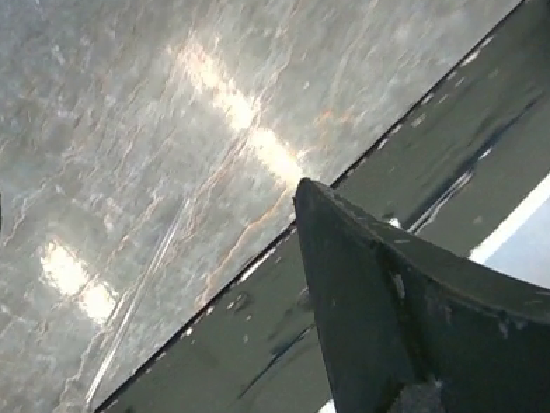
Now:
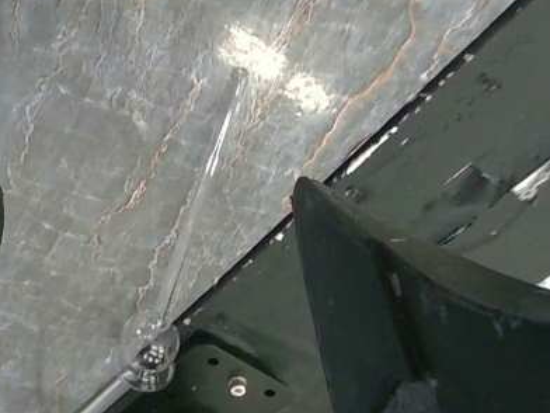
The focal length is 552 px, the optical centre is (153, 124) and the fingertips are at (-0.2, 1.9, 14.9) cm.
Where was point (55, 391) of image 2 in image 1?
out of view
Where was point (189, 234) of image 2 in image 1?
[122, 325]
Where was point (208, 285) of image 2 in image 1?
[126, 377]
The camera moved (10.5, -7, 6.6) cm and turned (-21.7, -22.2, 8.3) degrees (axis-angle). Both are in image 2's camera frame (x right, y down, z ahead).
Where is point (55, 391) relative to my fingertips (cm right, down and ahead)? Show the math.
Match in image 1: out of view, so can't triangulate
Depth by eye ≈ 34.1 cm
Right of the camera = (x - centre x) · depth / focal length = (55 - 153) · 34.1 / 552 = -6.1 cm
Down from the camera = (y - centre y) · depth / focal length = (391 - 124) · 34.1 / 552 = 16.5 cm
From the fingertips = (right, down, depth) - fingertips = (-6.1, 16.5, 34.1) - (-0.2, 1.9, 14.9) = (-5.9, 14.6, 19.2) cm
Between the fingers? no
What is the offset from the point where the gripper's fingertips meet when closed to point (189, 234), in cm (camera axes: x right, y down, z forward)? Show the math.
Match in image 1: (122, 325)
Lens distortion: small
Without the rotation = (122, 325) rotated by (21.7, 22.2, -8.3) degrees = (355, 98)
Parallax in x = 355 - 189 = 166 px
Pixels from centre = 355 - 153 = 202 px
Depth = (focal length · move right - pixels from centre · move ahead) / parallax = (552 · 10.5 - 202 · 6.6) / 166 = (5796 - 1333.2) / 166 = 4462.8 / 166 = 26.9 cm
Right of the camera = (x - centre x) · depth / focal length = (189 - 153) · 26.9 / 552 = 1.8 cm
Down from the camera = (y - centre y) · depth / focal length = (234 - 124) · 26.9 / 552 = 5.4 cm
From the fingertips = (right, down, depth) - fingertips = (1.8, 5.4, 26.9) - (-0.2, 1.9, 14.9) = (2.0, 3.5, 12.0) cm
Between the fingers? no
